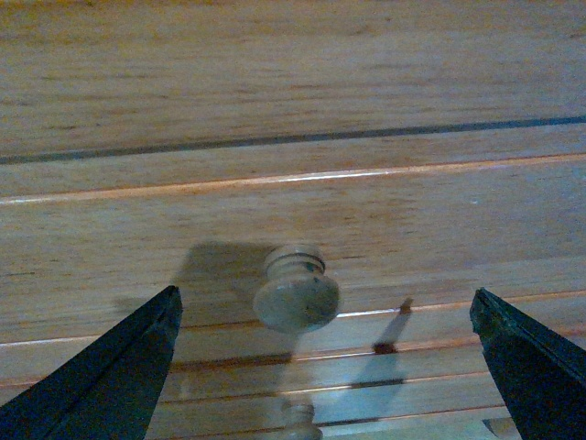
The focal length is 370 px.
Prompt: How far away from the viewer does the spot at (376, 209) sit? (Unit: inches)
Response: 3.7 in

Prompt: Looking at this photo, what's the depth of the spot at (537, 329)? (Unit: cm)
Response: 8.3 cm

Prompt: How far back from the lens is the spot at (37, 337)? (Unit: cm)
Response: 12.8 cm

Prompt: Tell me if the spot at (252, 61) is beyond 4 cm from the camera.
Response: yes

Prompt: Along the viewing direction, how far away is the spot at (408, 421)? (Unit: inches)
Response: 9.8 in

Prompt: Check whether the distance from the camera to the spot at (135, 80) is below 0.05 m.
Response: no

